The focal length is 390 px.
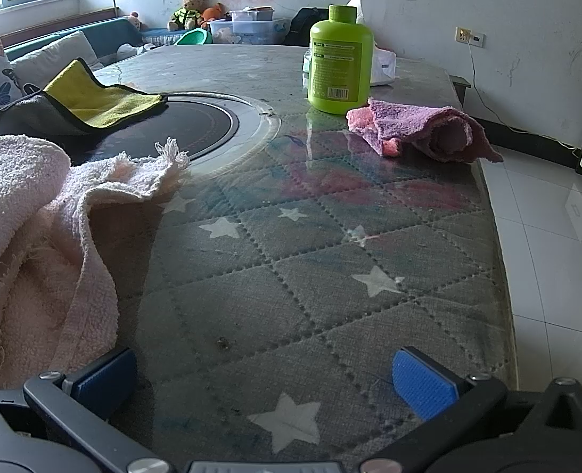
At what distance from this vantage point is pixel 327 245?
8.79 inches

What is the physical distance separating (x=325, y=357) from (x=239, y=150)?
21.9cm

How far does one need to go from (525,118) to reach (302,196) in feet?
7.698

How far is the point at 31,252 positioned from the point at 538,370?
3.829 feet

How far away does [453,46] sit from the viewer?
1965 millimetres

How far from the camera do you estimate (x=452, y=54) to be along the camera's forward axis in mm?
2000

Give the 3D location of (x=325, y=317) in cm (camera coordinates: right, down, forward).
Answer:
(1.6, 3.7, 17.8)

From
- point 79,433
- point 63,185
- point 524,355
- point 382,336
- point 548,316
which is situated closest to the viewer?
point 79,433

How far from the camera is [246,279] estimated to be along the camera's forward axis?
7.79 inches

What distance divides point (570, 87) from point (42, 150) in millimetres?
2513

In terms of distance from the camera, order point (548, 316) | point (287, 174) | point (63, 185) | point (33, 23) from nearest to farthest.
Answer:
point (63, 185)
point (287, 174)
point (548, 316)
point (33, 23)

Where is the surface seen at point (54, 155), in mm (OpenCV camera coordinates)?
(-138, -50, 201)

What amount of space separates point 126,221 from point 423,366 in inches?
7.85

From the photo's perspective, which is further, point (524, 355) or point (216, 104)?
point (524, 355)

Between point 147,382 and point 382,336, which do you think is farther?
point 382,336

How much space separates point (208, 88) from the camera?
515 mm

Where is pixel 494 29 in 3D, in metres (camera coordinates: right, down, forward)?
(1.158, -1.166, 1.796)

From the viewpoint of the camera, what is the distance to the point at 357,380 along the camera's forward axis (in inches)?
5.88

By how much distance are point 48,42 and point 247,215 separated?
2.405 m

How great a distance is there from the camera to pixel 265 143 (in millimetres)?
345

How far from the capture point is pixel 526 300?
1.143 m

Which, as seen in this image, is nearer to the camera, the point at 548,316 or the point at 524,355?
the point at 524,355

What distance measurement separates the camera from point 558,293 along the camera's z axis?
1.169 meters
